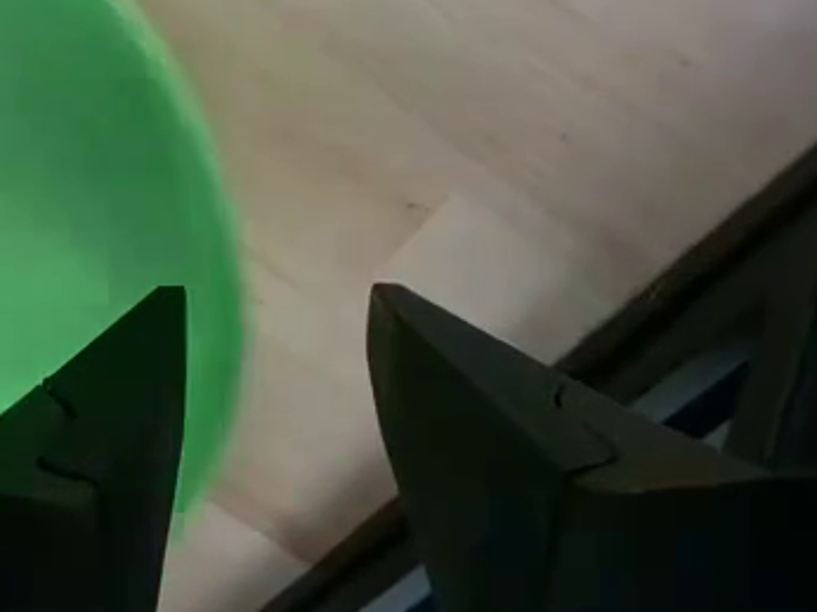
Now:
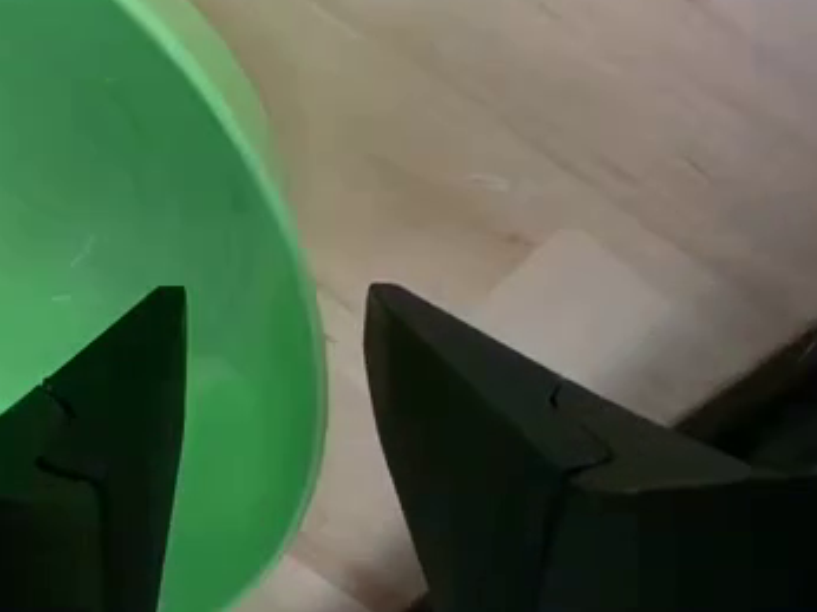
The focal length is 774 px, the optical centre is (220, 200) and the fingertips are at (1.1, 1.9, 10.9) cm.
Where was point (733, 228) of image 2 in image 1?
[590, 191]
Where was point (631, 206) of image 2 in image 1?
[506, 173]
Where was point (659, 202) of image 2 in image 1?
[530, 169]
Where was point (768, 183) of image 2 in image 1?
[617, 152]
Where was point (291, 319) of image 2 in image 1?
[221, 286]
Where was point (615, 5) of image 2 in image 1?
out of view
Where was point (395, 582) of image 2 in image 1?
[318, 529]
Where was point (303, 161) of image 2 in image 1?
[232, 138]
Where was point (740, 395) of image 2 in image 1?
[605, 336]
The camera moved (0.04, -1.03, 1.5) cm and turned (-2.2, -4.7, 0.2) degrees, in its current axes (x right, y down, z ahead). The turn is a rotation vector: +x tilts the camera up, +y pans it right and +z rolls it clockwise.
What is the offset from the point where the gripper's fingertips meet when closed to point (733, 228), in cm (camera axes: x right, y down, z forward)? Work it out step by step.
Match in image 1: (590, 191)
Lens distortion: small
Without the rotation = (590, 191) rotated by (2.2, 4.7, -0.2) degrees = (672, 159)
Disparity in y = 159 − 228 = -69 px
Pixels from centre = 159 − 200 = -41 px
Depth = (focal length × move down − pixels from centre × move ahead) ÷ disparity = (774 × (-1.03) − (-41) × 1.5) ÷ (-69) = (-797.22 − (-61.5)) ÷ (-69) = -735.72 ÷ (-69) = 10.7 cm
Right of the camera = (x − centre x) × depth ÷ focal length = (733 − 220) × 10.7 ÷ 774 = 7.1 cm
Down from the camera = (y − centre y) × depth ÷ focal length = (228 − 200) × 10.7 ÷ 774 = 0.4 cm
Offset = (right, down, depth) − fingertips = (7.1, 0.4, 10.7) − (1.1, 1.9, 10.9) = (6.0, -1.5, -0.2) cm
Between the fingers? no
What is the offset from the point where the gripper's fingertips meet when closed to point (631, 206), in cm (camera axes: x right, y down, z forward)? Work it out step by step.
Match in image 1: (506, 173)
Lens distortion: small
Without the rotation = (506, 173) rotated by (2.2, 4.7, -0.2) degrees = (581, 141)
Disparity in y = 141 − 206 = -65 px
Pixels from centre = 141 − 200 = -59 px
Depth = (focal length × move down − pixels from centre × move ahead) ÷ disparity = (774 × (-1.03) − (-59) × 1.5) ÷ (-65) = (-797.22 − (-88.5)) ÷ (-65) = -708.72 ÷ (-65) = 10.9 cm
Right of the camera = (x − centre x) × depth ÷ focal length = (631 − 220) × 10.9 ÷ 774 = 5.8 cm
Down from the camera = (y − centre y) × depth ÷ focal length = (206 − 200) × 10.9 ÷ 774 = 0.1 cm
Offset = (right, down, depth) − fingertips = (5.8, 0.1, 10.9) − (1.1, 1.9, 10.9) = (4.7, -1.8, 0.0) cm
Between the fingers? maybe
